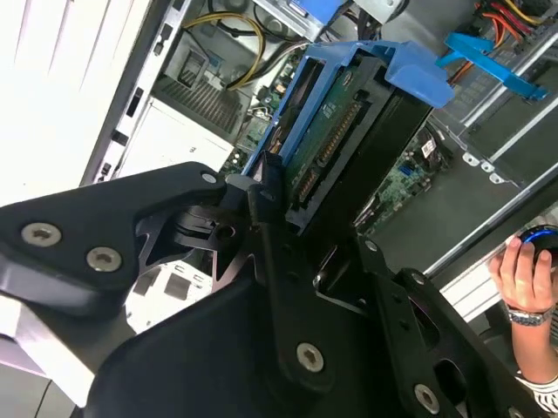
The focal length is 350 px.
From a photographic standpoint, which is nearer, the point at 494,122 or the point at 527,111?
the point at 527,111

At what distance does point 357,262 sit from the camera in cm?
11.3

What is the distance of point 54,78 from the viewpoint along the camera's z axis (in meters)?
0.437

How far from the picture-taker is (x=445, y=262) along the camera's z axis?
0.347 metres

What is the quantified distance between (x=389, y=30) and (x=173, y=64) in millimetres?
258

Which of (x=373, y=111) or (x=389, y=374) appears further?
(x=373, y=111)

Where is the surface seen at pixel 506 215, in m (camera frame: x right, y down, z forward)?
(0.210, 0.007, 0.315)

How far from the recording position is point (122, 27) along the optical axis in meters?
0.403

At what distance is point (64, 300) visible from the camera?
0.063 m

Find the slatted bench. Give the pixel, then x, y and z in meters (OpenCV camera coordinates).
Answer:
(43, 104), at (-0.312, -0.138, 0.455)

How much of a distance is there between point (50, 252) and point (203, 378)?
0.119ft

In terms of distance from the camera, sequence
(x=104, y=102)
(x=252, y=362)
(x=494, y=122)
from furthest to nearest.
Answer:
(x=494, y=122) → (x=104, y=102) → (x=252, y=362)

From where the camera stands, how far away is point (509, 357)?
737mm

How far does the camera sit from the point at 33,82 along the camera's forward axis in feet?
1.445

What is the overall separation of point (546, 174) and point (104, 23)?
1.591 feet

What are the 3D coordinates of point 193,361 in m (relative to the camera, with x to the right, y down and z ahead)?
(-0.015, 0.027, 0.061)

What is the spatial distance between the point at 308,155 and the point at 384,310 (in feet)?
0.212

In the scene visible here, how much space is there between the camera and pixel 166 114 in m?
0.290
